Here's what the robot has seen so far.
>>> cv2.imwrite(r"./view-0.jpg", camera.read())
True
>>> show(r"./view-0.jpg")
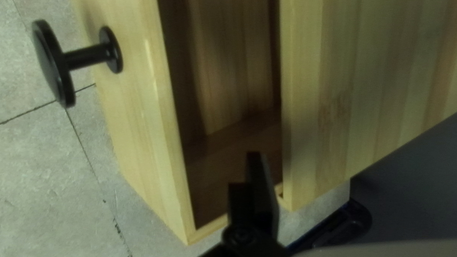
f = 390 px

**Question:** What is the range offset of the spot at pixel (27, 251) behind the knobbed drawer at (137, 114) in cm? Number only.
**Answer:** 13.4

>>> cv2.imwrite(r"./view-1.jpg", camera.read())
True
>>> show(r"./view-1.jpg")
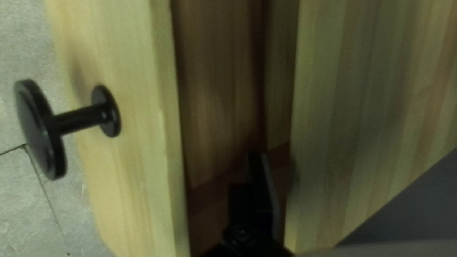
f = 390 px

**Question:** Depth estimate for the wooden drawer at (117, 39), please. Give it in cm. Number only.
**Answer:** 10.5

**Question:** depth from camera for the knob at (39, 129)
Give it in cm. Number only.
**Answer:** 10.3

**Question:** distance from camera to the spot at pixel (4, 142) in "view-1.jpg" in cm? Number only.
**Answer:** 22.2

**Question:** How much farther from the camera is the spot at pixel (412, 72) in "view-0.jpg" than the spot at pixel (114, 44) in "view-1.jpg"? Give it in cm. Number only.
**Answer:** 9.0

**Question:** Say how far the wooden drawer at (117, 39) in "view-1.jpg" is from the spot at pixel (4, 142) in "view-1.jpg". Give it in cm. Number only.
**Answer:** 15.8

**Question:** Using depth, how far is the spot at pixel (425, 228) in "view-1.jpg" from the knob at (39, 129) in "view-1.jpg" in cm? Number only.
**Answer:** 46.8

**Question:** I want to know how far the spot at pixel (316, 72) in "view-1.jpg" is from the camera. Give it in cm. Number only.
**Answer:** 12.6

